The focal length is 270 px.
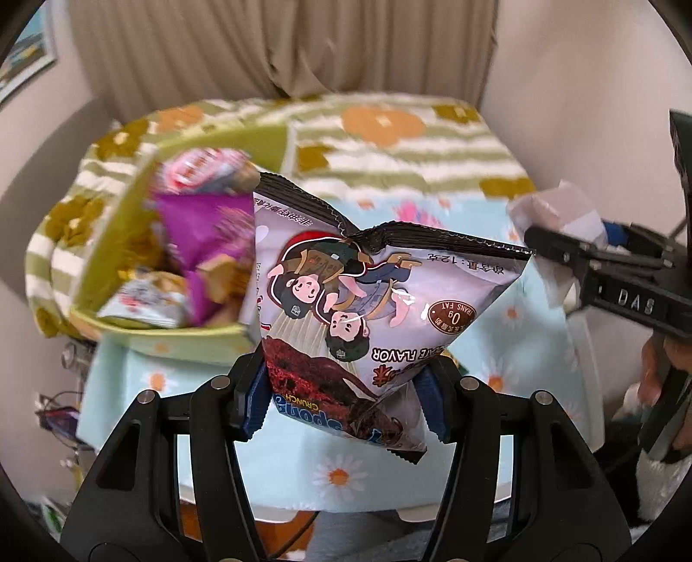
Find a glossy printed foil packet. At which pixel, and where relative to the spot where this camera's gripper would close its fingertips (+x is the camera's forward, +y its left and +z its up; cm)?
[372, 303], offset (-5.4, -0.8, 2.4)

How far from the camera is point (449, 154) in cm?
75.5

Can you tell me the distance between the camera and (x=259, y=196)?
0.272ft

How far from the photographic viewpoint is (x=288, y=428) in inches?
8.72

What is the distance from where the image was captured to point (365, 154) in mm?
754

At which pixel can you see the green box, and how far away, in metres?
(173, 333), 0.174 metres

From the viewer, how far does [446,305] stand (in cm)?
7.3

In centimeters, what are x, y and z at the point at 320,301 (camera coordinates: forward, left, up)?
(8.0, 0.8, -1.0)

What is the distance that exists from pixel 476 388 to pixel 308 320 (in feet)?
0.19

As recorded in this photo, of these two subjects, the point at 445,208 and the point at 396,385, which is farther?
the point at 445,208

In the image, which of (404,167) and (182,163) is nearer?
(182,163)

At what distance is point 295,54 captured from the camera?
0.82 meters

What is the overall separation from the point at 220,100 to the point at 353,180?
2.666 feet

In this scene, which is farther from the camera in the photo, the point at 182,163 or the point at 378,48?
the point at 378,48

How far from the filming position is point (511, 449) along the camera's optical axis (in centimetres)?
19.0

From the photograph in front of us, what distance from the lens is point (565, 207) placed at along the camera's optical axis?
0.504ft

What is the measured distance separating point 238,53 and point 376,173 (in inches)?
32.43

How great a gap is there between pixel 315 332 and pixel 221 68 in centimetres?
123.9

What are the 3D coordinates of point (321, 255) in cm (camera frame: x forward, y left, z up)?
(8.1, 0.7, 0.3)
